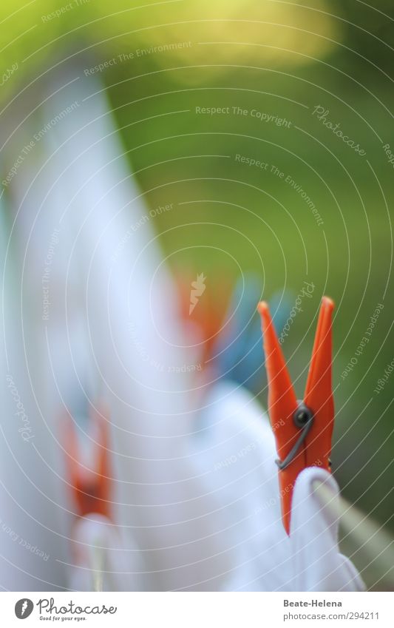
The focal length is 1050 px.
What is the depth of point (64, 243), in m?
0.330
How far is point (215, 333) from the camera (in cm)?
32.9
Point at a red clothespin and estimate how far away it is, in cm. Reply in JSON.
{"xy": [304, 414], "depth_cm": 31.6}
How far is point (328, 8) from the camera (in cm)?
34.1
